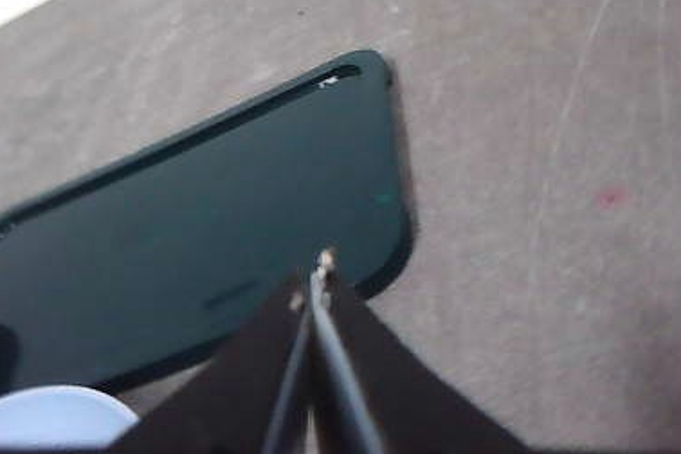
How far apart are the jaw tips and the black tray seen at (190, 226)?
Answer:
0.27 meters
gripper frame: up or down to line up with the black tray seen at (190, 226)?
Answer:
down
